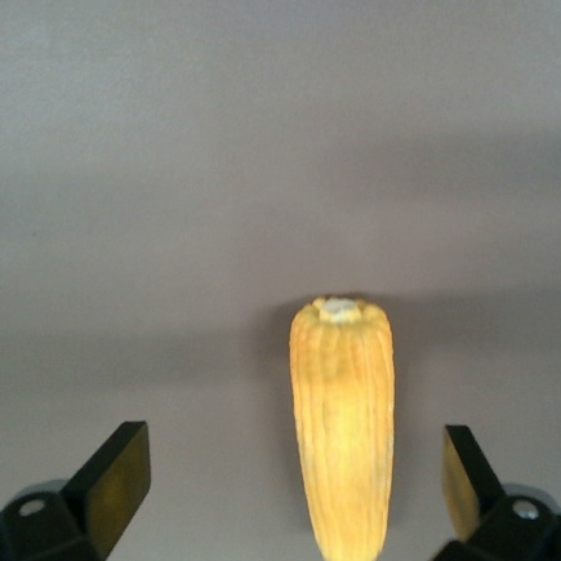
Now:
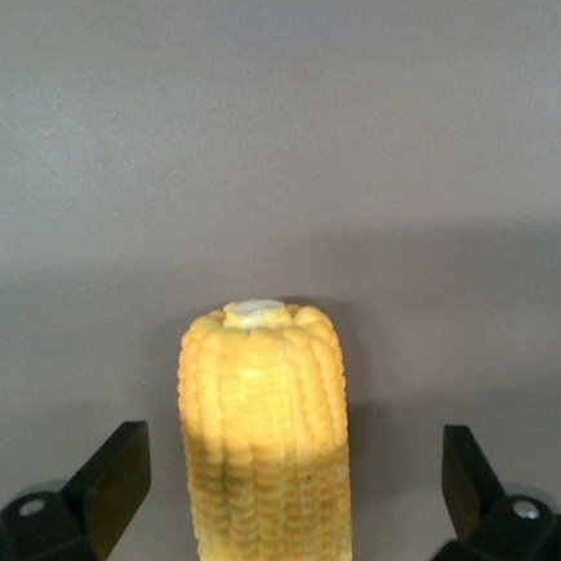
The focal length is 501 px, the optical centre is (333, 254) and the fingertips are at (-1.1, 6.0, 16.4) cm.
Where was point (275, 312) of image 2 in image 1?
[351, 310]
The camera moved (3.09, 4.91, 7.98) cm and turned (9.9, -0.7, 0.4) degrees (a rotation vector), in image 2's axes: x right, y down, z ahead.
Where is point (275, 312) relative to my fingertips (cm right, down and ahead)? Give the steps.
Same point in image 1: (351, 310)
Lens distortion: small
With the camera's turn undone = (351, 310) rotated by (-9.9, 0.7, -0.4) degrees = (359, 400)
Disparity in y = 400 − 312 = 88 px
Pixels from centre = 400 − 254 = 146 px
Depth = (focal length × move down − pixels from centre × move ahead) / disparity = (501 × 4.91 − 146 × 7.98) / 88 = (2459.91 − 1165.08) / 88 = 1294.83 / 88 = 14.7 cm
Right of the camera = (x − centre x) × depth / focal length = (275 − 333) × 14.7 / 501 = -1.7 cm
Down from the camera = (y − centre y) × depth / focal length = (312 − 254) × 14.7 / 501 = 1.7 cm
Offset = (right, down, depth) − fingertips = (-1.7, 1.7, 14.7) − (-1.1, 6.0, 16.4) = (-0.6, -4.3, -1.7) cm
Would the fingertips close on that exact spot? no
